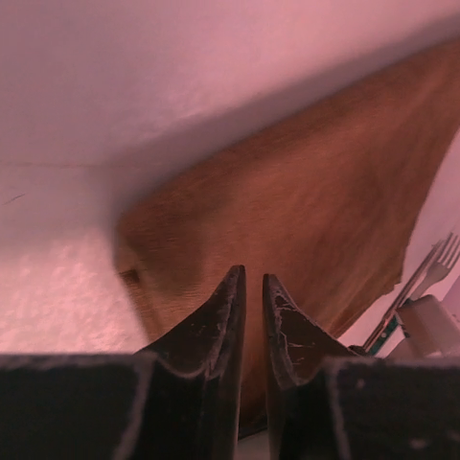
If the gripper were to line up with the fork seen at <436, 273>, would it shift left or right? I'd say right.
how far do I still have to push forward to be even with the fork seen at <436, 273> Close to 8.5 inches.
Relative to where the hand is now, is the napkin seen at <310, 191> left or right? Right!
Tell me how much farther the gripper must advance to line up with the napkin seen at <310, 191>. Approx. 2.0 inches.
